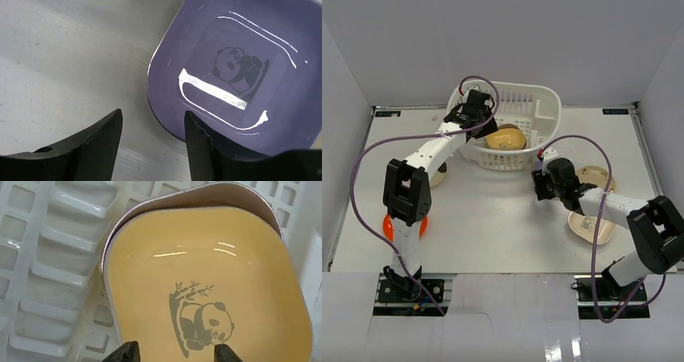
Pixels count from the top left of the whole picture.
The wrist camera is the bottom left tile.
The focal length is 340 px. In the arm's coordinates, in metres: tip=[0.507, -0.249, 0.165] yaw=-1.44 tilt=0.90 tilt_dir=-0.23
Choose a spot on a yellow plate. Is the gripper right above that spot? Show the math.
Yellow plate: at (203, 319)
Spot straight below the gripper: (142, 335)
Error right in the image ≈ 0.039 m
Error up in the image ≈ 0.009 m
Image right, in the arm's axes = (cos(yaw), sin(yaw)) = (cos(-1.44), sin(-1.44)) = (0.130, -0.991)
Image up, in the arm's axes = (-sin(yaw), cos(yaw)) = (0.991, 0.130)
Move = error right · image right + error up · image up = 0.039 · (0.130, -0.991) + 0.009 · (0.991, 0.130) = (0.014, -0.037) m
Goal = tip + move = (0.507, -0.249) + (0.014, -0.037) = (0.521, -0.286) m
Distance to move = √(0.014² + (-0.037)²) = 0.040 m
Lined up (within 0.02 m)? 0.040 ≥ 0.02, so no
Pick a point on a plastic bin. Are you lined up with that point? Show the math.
Plastic bin: at (41, 232)
Spot straight below the gripper: (142, 335)
Error right in the image ≈ -0.054 m
Error up in the image ≈ 0.070 m
Image right, in the arm's axes = (cos(yaw), sin(yaw)) = (cos(-1.44), sin(-1.44)) = (0.130, -0.991)
Image up, in the arm's axes = (-sin(yaw), cos(yaw)) = (0.991, 0.130)
Move = error right · image right + error up · image up = -0.054 · (0.130, -0.991) + 0.070 · (0.991, 0.130) = (0.062, 0.063) m
Goal = tip + move = (0.507, -0.249) + (0.062, 0.063) = (0.569, -0.186) m
Distance to move = √(0.062² + 0.063²) = 0.088 m
Lined up (within 0.02 m)? 0.088 ≥ 0.02, so no
